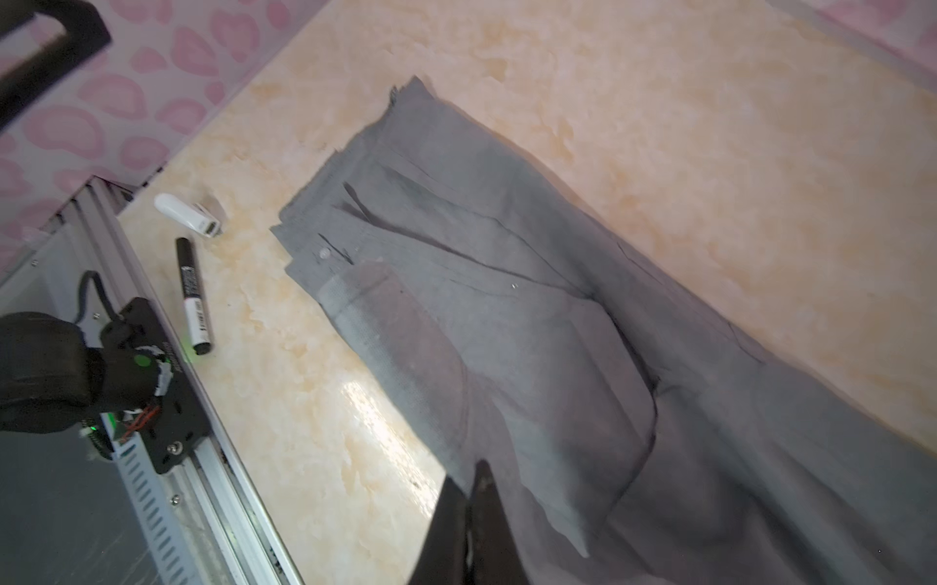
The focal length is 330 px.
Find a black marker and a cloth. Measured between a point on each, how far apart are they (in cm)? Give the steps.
Black marker: pixel (200, 336), depth ~ 37.5 cm
Cloth: pixel (681, 464), depth ~ 25.5 cm
Gap in the image plane ~ 47.8 cm
Depth gap = 37.5 - 25.5 = 12.0 cm
Total distance = sqrt(gap in the image plane**2 + depth gap**2) = sqrt(47.8**2 + 12.0**2) = 49.3 cm
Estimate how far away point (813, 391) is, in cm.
25.5
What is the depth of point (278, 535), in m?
0.327
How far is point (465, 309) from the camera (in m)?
0.331
